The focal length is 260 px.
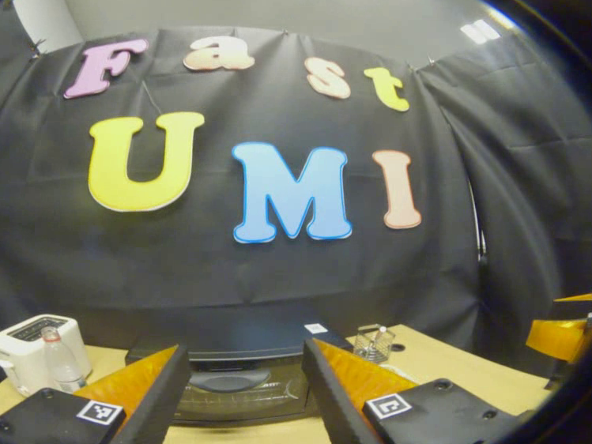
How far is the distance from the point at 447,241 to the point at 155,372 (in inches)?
44.49

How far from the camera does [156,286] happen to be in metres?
0.585

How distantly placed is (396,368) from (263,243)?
544mm

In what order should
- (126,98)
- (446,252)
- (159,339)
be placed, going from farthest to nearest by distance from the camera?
1. (446,252)
2. (126,98)
3. (159,339)

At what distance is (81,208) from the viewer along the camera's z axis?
1.688ft

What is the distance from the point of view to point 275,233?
0.721 meters

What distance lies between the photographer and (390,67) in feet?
3.421

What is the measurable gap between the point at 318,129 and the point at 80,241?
0.856 metres

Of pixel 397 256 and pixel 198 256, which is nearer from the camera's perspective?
pixel 198 256

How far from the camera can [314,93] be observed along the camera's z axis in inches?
33.38

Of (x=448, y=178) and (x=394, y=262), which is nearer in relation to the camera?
(x=394, y=262)

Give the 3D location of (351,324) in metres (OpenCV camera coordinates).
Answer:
(0.203, 0.381, 0.779)

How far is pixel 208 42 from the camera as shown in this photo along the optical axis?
0.763 meters

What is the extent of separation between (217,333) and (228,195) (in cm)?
43.8

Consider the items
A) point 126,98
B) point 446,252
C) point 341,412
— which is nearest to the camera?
point 341,412

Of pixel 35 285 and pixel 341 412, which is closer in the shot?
pixel 341 412

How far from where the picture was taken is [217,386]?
252mm

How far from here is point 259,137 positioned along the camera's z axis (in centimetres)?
74.9

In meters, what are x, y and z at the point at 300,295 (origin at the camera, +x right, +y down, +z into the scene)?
(0.021, 0.248, 0.728)

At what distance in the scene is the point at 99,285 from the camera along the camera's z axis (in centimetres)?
52.1

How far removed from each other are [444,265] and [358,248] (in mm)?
471

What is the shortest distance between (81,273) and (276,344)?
58.5cm

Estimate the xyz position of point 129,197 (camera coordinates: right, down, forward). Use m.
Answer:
(-0.439, -0.080, 0.566)
